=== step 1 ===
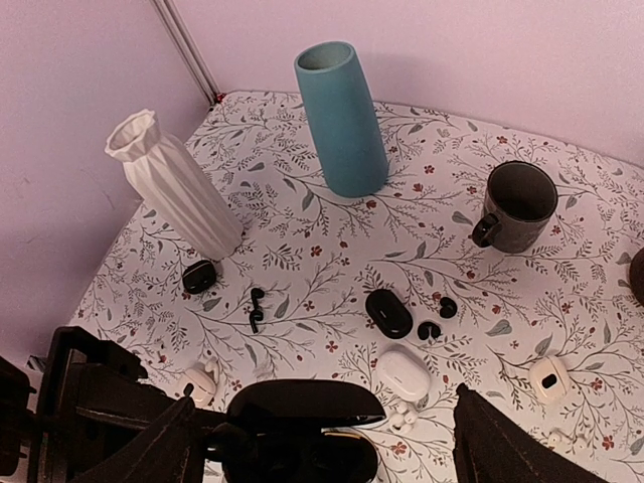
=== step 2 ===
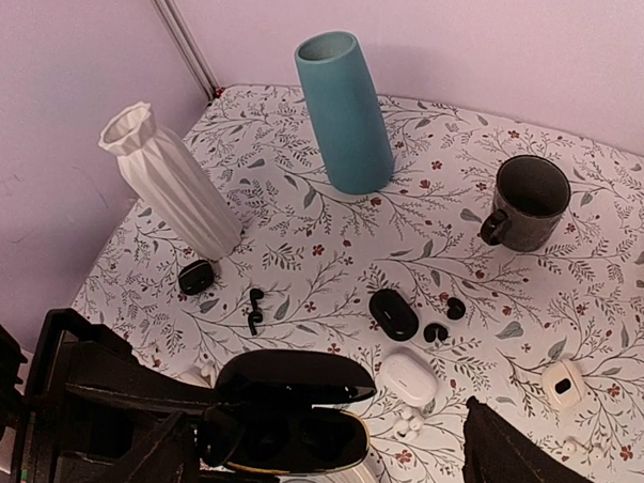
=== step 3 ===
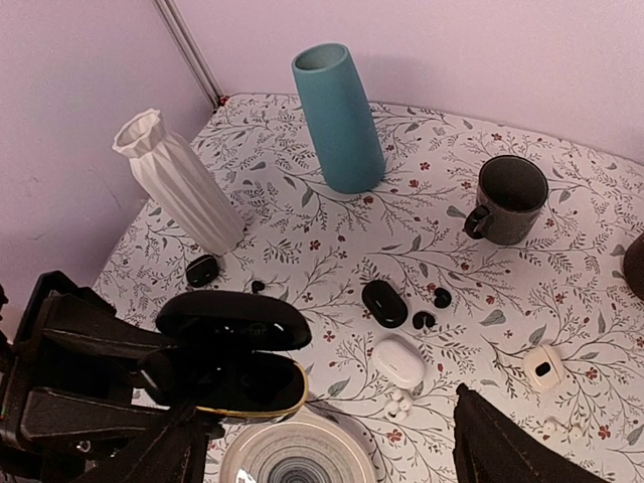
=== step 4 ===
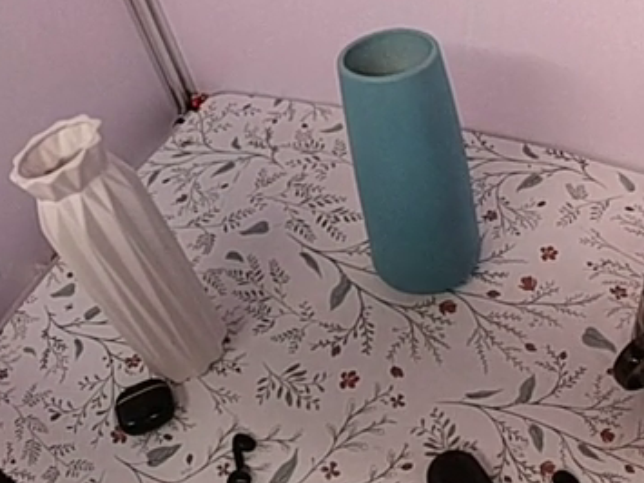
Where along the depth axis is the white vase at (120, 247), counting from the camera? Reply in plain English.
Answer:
The white vase at (120, 247) appears at a camera distance of 16.2 inches.
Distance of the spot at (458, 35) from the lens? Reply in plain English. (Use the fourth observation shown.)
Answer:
The spot at (458, 35) is at a depth of 23.1 inches.
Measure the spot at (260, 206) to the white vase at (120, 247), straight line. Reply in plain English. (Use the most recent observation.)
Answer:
A straight line from the spot at (260, 206) to the white vase at (120, 247) would be 10.3 inches long.
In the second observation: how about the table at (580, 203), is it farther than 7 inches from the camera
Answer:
yes
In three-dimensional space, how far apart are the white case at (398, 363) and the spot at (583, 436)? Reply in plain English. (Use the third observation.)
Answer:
The 3D distance between the white case at (398, 363) and the spot at (583, 436) comes to 9.8 inches.
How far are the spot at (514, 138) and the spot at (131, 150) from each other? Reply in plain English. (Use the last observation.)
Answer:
Between the spot at (514, 138) and the spot at (131, 150), the distance is 20.1 inches.
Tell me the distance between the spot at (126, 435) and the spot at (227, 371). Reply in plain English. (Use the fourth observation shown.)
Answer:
The distance separating the spot at (126, 435) and the spot at (227, 371) is roughly 4.2 inches.
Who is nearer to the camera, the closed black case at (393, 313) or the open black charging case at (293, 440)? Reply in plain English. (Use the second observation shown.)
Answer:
Of the closed black case at (393, 313) and the open black charging case at (293, 440), the lower depth value goes to the open black charging case.
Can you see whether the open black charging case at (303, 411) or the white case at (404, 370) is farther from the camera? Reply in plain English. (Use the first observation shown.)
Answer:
Depth comparison of the open black charging case at (303, 411) and the white case at (404, 370): the farther is the white case.
